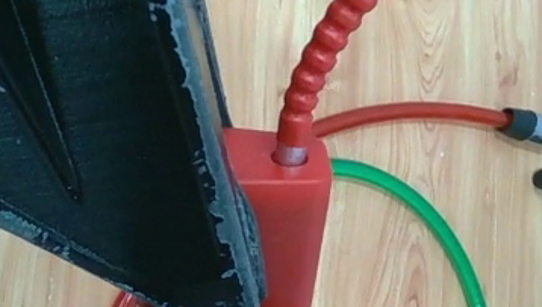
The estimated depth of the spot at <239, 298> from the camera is 10.6 centimetres.
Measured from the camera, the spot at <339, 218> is 44.6 centimetres away.
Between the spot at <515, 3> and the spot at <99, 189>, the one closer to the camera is the spot at <99, 189>.
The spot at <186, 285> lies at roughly 10.4 centimetres from the camera.
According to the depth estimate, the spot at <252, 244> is 10.6 centimetres from the camera.
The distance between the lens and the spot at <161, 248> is 9.9 centimetres.
